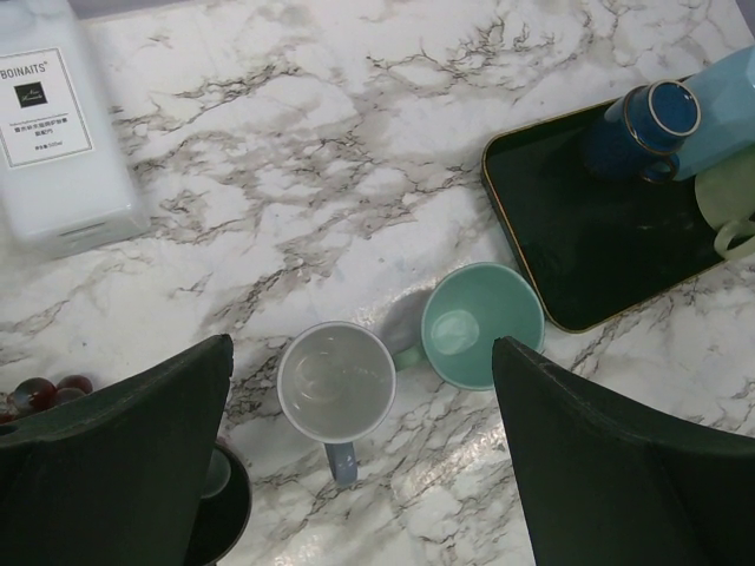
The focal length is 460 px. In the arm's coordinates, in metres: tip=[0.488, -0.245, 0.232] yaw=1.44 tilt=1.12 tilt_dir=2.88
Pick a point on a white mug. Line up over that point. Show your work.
White mug: at (336, 380)
Where the gripper would land: (306, 373)
Error right in the picture: about 0.021 m
Error up in the picture: about -0.005 m
Picture right, in the arm's axes = (cos(yaw), sin(yaw)) = (cos(1.44), sin(1.44)) = (0.130, 0.991)
Picture up, in the arm's axes = (-sin(yaw), cos(yaw)) = (-0.991, 0.130)
Move = error right * picture right + error up * picture up = 0.021 * (0.130, 0.991) + (-0.005) * (-0.991, 0.130) = (0.008, 0.020) m
Target = tip + move = (0.488, -0.245) + (0.008, 0.020) = (0.496, -0.225) m
Length of the move = sqrt(0.008^2 + 0.020^2) = 0.022 m
Lined up before the move (within 0.02 m)? 0.022 >= 0.02, so no
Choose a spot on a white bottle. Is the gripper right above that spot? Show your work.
White bottle: at (59, 131)
Where the gripper would land: (306, 373)
Error right in the picture: about -0.164 m
Error up in the picture: about 0.148 m
Picture right, in the arm's axes = (cos(yaw), sin(yaw)) = (cos(1.44), sin(1.44)) = (0.130, 0.991)
Picture up, in the arm's axes = (-sin(yaw), cos(yaw)) = (-0.991, 0.130)
Move = error right * picture right + error up * picture up = -0.164 * (0.130, 0.991) + 0.148 * (-0.991, 0.130) = (-0.168, -0.143) m
Target = tip + move = (0.488, -0.245) + (-0.168, -0.143) = (0.320, -0.388) m
Length of the move = sqrt((-0.168)^2 + (-0.143)^2) = 0.221 m
Lined up (within 0.02 m)? 0.221 >= 0.02, so no
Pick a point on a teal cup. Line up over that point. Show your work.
Teal cup: at (483, 324)
Where the gripper would land: (306, 373)
Error right in the picture: about 0.140 m
Error up in the picture: about 0.040 m
Picture right, in the arm's axes = (cos(yaw), sin(yaw)) = (cos(1.44), sin(1.44)) = (0.130, 0.991)
Picture up, in the arm's axes = (-sin(yaw), cos(yaw)) = (-0.991, 0.130)
Move = error right * picture right + error up * picture up = 0.140 * (0.130, 0.991) + 0.040 * (-0.991, 0.130) = (-0.021, 0.144) m
Target = tip + move = (0.488, -0.245) + (-0.021, 0.144) = (0.467, -0.101) m
Length of the move = sqrt((-0.021)^2 + 0.144^2) = 0.146 m
Lined up before the move (within 0.02 m)? 0.146 >= 0.02, so no
